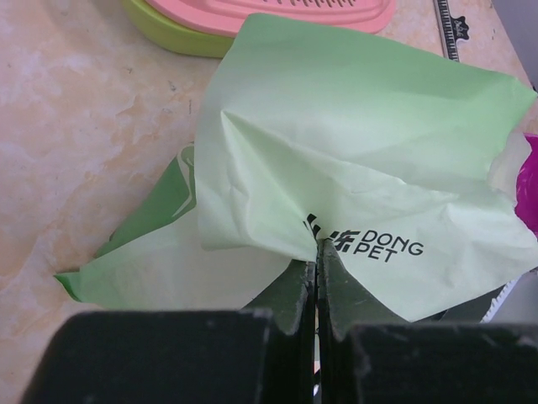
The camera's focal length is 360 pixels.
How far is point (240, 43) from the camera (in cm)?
11.6
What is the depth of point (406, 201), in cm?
13.4
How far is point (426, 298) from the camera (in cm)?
17.3
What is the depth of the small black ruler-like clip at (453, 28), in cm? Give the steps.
Physical span ≈ 4.6 cm
Opposite edges: (440, 31), (469, 26)
Apparent span = √((469 − 440)² + (31 − 26)²) = 29 px
Distance from the camera = focal length × physical span / apparent span = 360 × 4.6 / 29 = 57.1 cm
